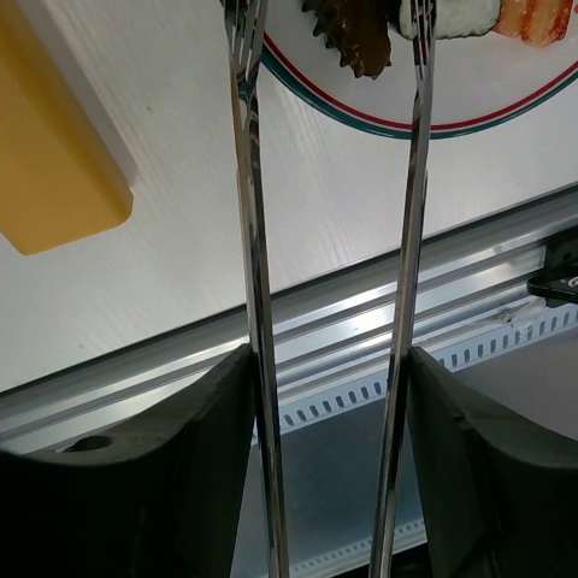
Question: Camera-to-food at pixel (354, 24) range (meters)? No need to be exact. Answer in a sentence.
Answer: The distance between the camera and the food at pixel (354, 24) comes out to 0.17 m.

